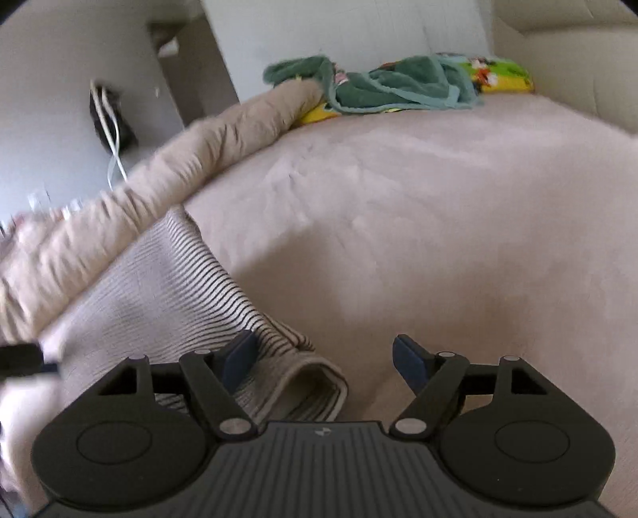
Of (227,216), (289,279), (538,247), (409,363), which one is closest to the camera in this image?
(409,363)

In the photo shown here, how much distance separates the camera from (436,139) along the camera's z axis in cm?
47.2

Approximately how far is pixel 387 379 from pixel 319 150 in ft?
1.846

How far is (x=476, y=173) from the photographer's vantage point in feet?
1.066

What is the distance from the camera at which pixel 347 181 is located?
1.357ft

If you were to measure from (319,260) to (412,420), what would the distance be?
221 millimetres

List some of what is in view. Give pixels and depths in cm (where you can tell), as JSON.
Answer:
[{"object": "yellow printed cloth", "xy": [503, 74], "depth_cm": 73.7}, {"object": "rolled beige duvet", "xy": [167, 167], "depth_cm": 58.1}, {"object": "black-and-white striped garment", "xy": [172, 295]}, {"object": "green towel", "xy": [382, 85], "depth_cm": 81.0}, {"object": "pink bed sheet", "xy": [419, 222], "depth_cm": 27.7}]

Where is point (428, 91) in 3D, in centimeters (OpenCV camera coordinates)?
(31.7, -53.2, 73.7)

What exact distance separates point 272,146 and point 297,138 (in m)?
0.077

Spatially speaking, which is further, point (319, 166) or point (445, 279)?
point (319, 166)

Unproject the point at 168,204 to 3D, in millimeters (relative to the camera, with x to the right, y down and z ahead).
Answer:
(-318, -136, 552)

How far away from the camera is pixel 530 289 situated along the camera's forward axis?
0.170m

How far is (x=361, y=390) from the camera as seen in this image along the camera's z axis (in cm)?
15.8

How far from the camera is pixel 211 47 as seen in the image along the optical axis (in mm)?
2346

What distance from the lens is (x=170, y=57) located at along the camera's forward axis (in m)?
2.336

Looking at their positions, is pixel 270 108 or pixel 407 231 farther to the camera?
pixel 270 108

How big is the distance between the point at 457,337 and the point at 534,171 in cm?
27.8

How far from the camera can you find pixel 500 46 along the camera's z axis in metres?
0.856
